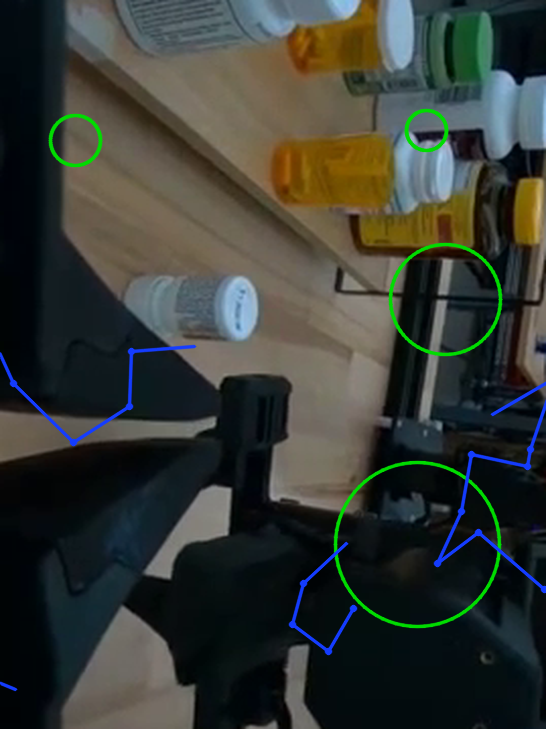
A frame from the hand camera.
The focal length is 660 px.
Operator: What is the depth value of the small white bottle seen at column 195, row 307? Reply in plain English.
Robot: Approximately 34.4 centimetres.
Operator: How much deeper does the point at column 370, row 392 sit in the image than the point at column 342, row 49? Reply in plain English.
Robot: 31.5 centimetres more distance.
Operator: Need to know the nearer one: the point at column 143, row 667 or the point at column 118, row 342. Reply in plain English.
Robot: That would be the point at column 118, row 342.
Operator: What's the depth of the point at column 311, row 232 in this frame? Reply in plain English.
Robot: Approximately 46.0 centimetres.
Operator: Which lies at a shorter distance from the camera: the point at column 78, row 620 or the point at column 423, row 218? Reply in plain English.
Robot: Looks like the point at column 78, row 620.
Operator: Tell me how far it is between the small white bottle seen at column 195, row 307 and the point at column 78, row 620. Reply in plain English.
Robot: I'd say 28.7 centimetres.
